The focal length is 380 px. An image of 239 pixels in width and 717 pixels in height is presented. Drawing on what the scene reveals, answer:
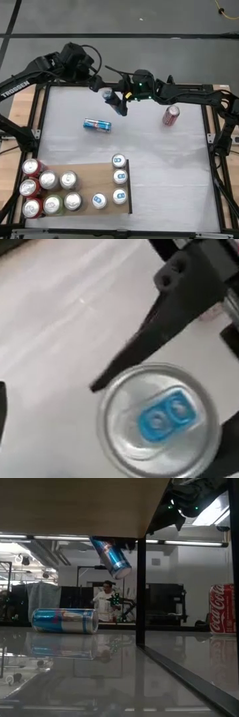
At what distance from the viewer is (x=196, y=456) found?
157 mm

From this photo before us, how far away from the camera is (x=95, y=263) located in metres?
0.470

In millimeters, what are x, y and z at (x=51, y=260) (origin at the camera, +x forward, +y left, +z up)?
(442, 83, 119)

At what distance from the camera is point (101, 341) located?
442mm

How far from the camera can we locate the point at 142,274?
1.639 feet

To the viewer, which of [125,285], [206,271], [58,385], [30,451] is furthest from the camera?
[125,285]

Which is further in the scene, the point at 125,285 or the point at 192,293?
the point at 125,285

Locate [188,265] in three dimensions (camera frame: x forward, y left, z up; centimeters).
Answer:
(16.8, -3.1, 4.2)

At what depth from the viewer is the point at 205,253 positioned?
163 millimetres

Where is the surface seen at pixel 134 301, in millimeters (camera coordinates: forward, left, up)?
(481, -19, 73)

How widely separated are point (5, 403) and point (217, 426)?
91mm

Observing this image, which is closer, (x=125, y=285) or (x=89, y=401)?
(x=89, y=401)

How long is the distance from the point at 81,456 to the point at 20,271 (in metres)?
0.216

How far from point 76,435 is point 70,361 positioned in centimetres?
8.1

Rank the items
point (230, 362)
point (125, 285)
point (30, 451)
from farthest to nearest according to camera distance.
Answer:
point (230, 362), point (125, 285), point (30, 451)

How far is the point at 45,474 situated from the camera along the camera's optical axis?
373mm

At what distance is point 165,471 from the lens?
6.20 inches

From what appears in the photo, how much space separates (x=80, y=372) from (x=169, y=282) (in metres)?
0.236

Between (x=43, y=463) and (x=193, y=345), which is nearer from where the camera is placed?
(x=43, y=463)

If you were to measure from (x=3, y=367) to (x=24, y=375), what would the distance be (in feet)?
0.080

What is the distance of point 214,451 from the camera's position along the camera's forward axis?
0.157 m

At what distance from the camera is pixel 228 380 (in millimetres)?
514
